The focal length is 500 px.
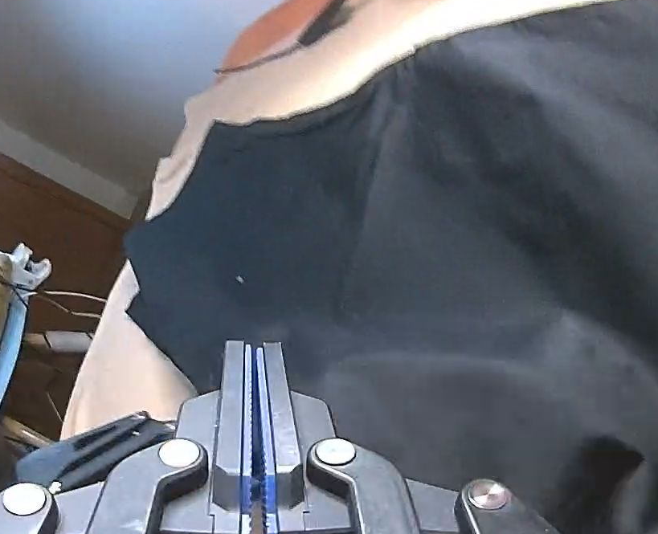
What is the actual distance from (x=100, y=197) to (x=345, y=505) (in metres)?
1.904

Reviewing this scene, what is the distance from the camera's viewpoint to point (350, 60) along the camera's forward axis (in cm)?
37.4

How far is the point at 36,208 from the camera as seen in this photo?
1575 millimetres

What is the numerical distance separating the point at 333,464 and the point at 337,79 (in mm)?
348

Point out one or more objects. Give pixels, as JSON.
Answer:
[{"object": "pants", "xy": [557, 270]}]

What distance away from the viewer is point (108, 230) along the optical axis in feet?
5.815

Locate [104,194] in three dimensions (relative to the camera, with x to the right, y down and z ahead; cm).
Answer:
(-85.1, -27.1, 175.2)

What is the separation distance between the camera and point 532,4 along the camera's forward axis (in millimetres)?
250

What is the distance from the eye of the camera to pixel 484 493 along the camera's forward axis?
7.2 cm

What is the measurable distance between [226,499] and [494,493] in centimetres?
4.3

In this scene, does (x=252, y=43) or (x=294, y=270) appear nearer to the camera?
(x=294, y=270)

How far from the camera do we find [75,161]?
5.365 feet

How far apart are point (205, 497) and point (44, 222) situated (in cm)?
184.1

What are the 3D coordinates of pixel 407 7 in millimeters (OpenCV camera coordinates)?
(68, -197, 346)

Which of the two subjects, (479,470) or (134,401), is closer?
(479,470)

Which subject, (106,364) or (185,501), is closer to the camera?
(185,501)

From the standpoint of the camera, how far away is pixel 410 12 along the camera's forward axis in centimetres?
34.1

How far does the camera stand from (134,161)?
1.494 metres
